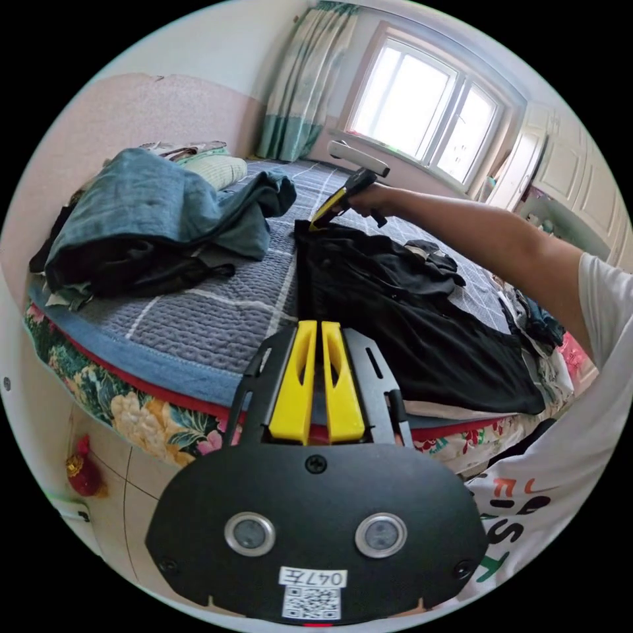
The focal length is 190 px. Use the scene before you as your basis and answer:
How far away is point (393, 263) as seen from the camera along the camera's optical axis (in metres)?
0.442

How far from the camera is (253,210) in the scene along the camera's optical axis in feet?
0.989

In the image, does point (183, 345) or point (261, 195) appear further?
point (261, 195)

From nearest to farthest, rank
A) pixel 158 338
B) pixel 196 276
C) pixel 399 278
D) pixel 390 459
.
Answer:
pixel 390 459 < pixel 158 338 < pixel 196 276 < pixel 399 278

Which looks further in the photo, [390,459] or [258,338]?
[258,338]

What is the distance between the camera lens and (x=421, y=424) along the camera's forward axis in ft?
0.740

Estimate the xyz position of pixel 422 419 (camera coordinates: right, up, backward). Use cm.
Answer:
(15.7, -14.9, -23.0)

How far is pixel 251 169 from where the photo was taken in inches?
35.87

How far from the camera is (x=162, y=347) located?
0.185m

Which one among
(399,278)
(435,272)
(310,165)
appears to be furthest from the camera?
(310,165)

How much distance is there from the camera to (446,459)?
215 mm

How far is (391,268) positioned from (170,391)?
486 mm

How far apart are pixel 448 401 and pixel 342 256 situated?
0.344 m

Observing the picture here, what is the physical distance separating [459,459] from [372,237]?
54.5 centimetres

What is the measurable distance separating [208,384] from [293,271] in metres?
0.247

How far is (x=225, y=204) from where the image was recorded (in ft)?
1.014

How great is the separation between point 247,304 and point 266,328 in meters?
0.052

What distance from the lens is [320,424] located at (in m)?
0.189

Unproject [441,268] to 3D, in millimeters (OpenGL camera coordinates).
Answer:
(437, 184, -560)

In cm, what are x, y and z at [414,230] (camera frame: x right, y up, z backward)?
(52.7, 49.5, -87.2)

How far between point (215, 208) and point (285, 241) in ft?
0.591

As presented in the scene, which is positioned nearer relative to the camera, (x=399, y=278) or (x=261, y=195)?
(x=261, y=195)

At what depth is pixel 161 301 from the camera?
22.4 centimetres
